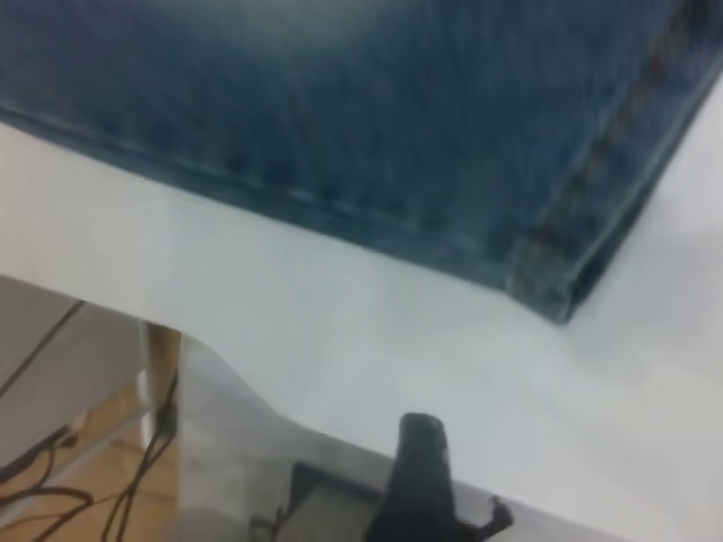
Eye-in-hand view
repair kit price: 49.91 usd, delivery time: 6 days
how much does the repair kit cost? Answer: 49.91 usd
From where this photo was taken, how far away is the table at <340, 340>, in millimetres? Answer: 257
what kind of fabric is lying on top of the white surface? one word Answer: denim
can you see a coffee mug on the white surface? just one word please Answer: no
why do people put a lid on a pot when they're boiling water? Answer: it traps the heat so the water boils faster.
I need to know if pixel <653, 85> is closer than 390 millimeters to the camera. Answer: yes
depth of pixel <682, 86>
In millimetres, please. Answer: 182
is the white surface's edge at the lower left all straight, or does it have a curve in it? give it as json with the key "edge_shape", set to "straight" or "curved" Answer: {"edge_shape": "curved"}
